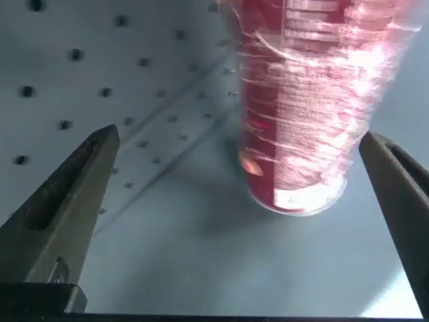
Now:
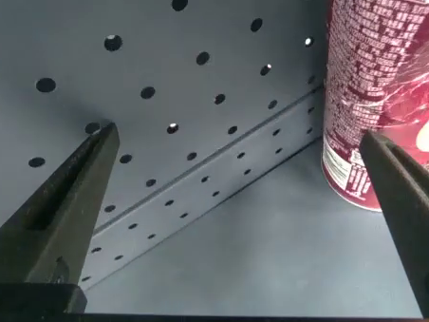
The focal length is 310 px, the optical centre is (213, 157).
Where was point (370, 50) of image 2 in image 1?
moved
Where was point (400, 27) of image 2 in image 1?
moved
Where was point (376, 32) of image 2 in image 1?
moved
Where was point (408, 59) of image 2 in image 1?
moved
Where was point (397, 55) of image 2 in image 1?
moved
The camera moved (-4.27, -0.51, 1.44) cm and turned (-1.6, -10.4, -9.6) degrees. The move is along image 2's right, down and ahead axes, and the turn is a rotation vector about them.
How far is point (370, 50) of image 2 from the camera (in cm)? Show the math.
Match in image 1: it moved, so can't triangulate
Depth ~ 10.4 cm
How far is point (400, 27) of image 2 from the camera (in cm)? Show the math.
Match in image 1: it moved, so can't triangulate
Depth ~ 9.2 cm
